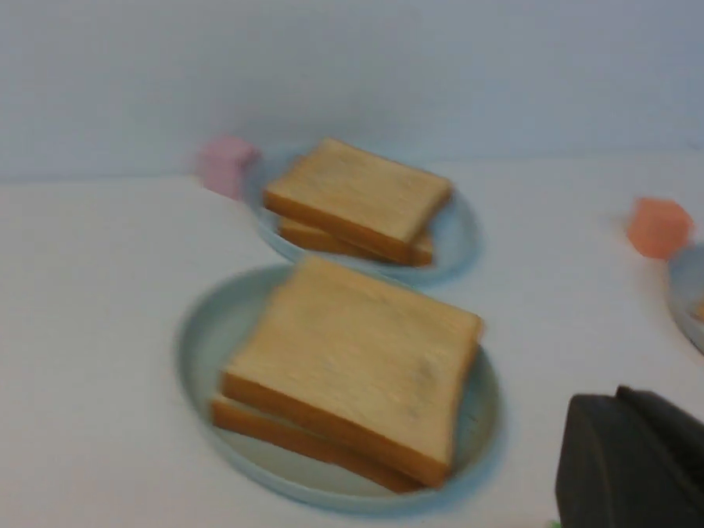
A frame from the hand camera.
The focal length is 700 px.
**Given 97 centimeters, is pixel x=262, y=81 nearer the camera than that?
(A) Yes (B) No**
(A)

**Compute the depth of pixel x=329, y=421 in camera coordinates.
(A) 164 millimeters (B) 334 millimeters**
(B)

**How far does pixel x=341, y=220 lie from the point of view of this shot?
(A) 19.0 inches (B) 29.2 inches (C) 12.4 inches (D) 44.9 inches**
(A)

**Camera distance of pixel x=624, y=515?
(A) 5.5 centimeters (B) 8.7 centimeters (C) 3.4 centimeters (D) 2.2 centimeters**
(B)

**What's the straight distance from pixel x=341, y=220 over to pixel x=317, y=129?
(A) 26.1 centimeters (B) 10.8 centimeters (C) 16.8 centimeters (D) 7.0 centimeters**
(C)

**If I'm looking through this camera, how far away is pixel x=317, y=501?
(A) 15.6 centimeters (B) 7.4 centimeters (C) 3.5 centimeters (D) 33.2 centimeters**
(D)

